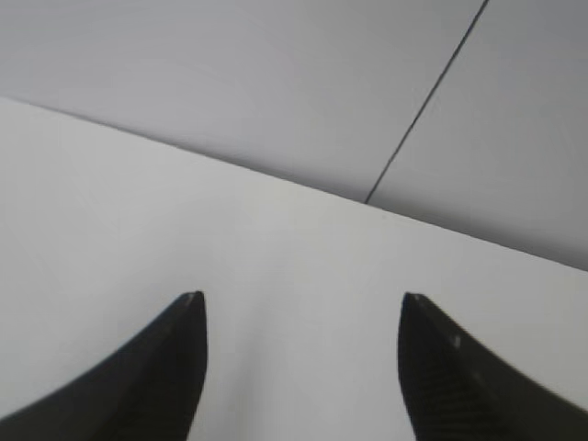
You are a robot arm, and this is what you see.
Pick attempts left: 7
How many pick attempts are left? 7 attempts
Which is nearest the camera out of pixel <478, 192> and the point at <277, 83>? point at <277, 83>
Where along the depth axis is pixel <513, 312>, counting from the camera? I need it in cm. 28.2
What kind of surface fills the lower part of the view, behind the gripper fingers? A plain, whitish surface
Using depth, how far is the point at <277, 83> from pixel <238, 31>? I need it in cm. 3.8
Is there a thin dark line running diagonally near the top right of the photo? Yes, a thin dark line slants across the grey area there.
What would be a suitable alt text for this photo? Two dark gripper fingers are held in front of a bare, pale surface.
